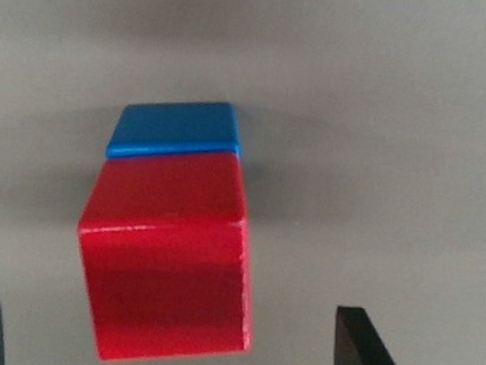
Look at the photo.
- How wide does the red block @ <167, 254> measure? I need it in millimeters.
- 47 mm
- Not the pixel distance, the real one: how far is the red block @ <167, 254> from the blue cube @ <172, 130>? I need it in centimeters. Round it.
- 7 cm
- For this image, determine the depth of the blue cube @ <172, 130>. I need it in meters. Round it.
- 0.22 m
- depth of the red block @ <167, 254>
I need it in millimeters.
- 162 mm
